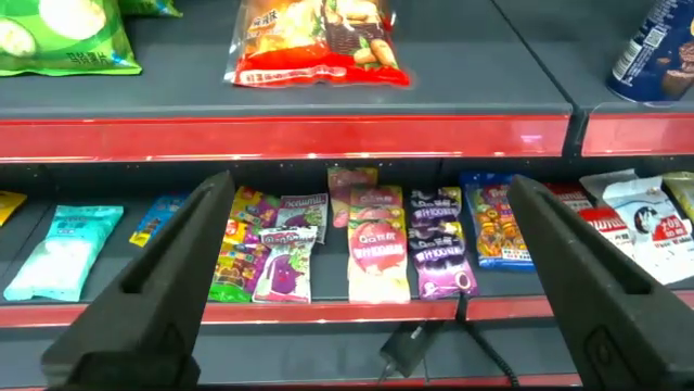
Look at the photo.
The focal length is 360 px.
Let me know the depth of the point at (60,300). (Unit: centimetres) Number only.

69.7

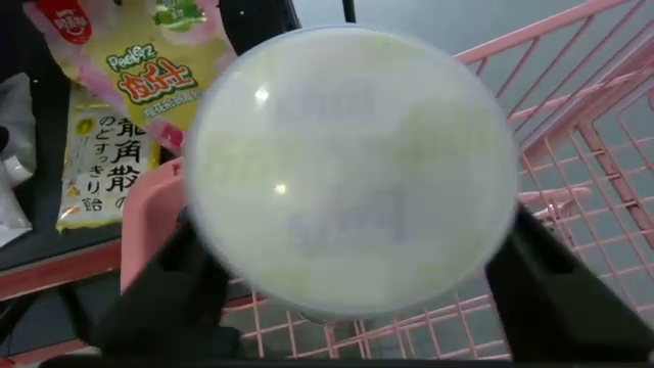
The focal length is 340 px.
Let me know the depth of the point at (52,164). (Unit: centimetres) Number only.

46.4

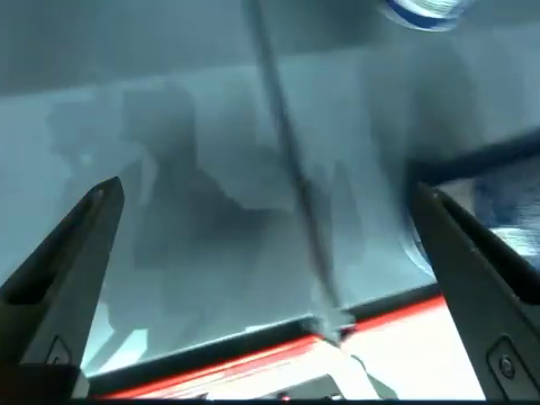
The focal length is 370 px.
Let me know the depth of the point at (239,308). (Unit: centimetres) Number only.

17.3

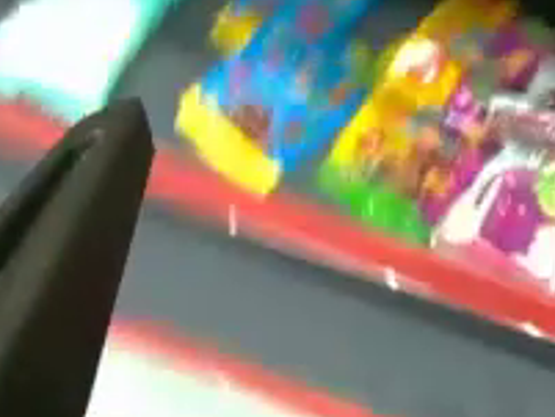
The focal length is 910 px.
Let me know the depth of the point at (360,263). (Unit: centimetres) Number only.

77.0

